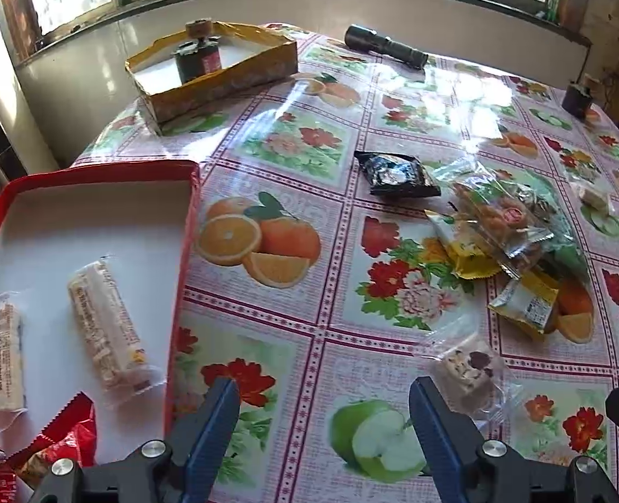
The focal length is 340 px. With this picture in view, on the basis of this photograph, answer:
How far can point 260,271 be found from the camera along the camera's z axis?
0.226 m

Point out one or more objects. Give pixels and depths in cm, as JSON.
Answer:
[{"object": "red tray", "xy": [184, 252], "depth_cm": 18.5}, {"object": "black snack packet", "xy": [397, 173], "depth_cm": 28.1}, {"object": "yellow box", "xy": [219, 75], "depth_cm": 31.9}, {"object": "black flashlight", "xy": [385, 45], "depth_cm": 51.1}]

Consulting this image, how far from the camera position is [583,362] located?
7.16 inches

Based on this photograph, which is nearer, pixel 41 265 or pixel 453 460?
pixel 453 460

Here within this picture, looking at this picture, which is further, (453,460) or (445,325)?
(445,325)

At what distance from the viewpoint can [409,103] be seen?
410mm

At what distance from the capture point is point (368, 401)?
0.182 m

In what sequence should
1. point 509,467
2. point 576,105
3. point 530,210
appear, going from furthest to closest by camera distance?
point 576,105 → point 530,210 → point 509,467

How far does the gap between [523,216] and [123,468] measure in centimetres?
26.3

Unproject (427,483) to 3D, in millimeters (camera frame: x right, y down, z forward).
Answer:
(66, 128, 147)

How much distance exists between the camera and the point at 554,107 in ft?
1.518

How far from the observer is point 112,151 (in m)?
0.303

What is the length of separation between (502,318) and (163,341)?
228 millimetres

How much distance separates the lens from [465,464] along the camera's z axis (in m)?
0.062

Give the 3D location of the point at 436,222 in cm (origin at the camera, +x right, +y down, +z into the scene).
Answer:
(9.7, -2.4, 24.8)

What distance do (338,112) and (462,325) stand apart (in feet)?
0.878

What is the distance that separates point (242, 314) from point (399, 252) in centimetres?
12.5

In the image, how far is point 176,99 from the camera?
31.5 cm
